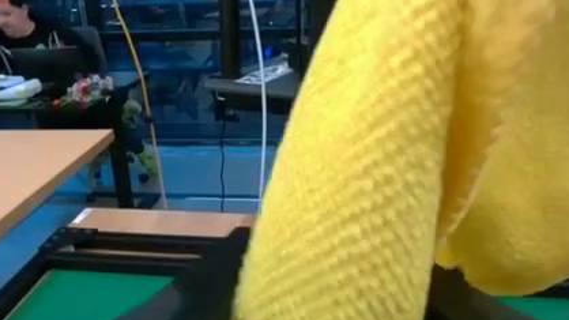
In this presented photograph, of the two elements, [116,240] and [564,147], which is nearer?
[564,147]

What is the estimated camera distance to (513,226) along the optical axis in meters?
0.114

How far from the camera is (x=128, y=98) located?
205.7cm

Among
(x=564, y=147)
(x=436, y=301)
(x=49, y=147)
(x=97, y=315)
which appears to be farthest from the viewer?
(x=49, y=147)

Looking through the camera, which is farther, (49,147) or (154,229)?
(49,147)

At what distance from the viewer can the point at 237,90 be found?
955mm

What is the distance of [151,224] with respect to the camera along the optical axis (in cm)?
67.5

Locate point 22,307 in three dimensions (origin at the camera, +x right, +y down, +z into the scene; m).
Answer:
(-0.313, 0.175, 0.497)

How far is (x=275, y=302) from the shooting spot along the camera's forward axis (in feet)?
0.233

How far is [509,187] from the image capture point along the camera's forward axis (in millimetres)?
114

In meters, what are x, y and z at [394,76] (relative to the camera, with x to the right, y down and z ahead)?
(0.017, -0.013, 0.070)

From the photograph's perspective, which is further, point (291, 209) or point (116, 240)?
point (116, 240)

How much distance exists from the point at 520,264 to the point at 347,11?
0.270ft

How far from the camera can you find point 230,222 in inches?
26.78

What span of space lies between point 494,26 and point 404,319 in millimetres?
48

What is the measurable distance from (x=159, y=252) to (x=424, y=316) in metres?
0.568

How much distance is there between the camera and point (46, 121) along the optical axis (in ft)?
5.639

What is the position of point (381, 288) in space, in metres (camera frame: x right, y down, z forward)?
(0.015, 0.020, 0.069)

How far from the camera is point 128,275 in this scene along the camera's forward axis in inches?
21.90

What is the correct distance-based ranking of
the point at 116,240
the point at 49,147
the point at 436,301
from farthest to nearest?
1. the point at 49,147
2. the point at 116,240
3. the point at 436,301

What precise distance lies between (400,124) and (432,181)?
11 mm

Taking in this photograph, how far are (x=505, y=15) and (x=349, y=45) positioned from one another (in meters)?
0.024

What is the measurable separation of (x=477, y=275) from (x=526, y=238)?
0.050 ft
